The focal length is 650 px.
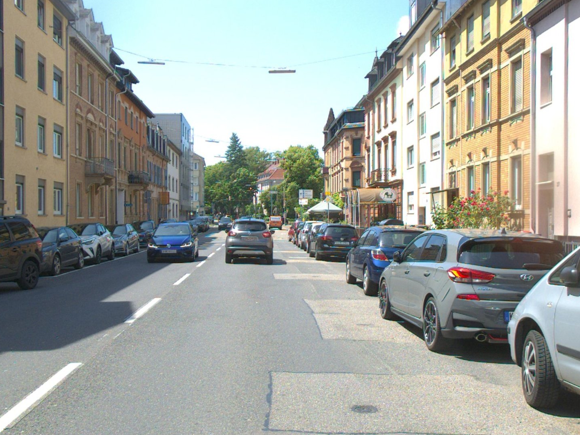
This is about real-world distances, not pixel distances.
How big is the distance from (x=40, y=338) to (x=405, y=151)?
3597 centimetres

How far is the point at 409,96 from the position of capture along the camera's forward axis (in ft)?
135

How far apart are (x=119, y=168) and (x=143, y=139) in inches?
469

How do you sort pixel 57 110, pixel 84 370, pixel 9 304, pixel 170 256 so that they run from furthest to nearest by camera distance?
1. pixel 57 110
2. pixel 170 256
3. pixel 9 304
4. pixel 84 370

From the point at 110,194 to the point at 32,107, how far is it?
16.7 meters

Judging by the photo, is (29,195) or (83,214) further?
(83,214)

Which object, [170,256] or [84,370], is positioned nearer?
[84,370]

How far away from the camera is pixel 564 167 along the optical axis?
64.4 feet

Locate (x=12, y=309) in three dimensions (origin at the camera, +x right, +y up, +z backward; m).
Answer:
(-5.05, -1.60, -11.71)

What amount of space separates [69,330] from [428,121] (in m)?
30.0

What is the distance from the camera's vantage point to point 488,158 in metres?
26.4

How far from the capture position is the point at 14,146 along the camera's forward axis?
87.3 ft

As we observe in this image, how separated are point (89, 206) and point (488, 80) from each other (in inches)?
972

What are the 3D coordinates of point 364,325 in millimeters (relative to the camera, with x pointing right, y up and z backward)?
(1151, -1600, -10130)

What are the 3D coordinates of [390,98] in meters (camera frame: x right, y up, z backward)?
(7.14, 8.06, -46.40)

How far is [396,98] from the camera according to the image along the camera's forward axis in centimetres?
4432

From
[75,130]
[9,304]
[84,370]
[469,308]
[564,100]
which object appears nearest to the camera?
[84,370]

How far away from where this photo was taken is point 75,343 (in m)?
8.02

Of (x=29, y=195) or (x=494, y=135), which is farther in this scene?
(x=29, y=195)

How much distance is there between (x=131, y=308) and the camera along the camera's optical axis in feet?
37.5

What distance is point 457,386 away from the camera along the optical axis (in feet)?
20.9

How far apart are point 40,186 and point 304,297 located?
20.8 m

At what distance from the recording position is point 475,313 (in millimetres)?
7393
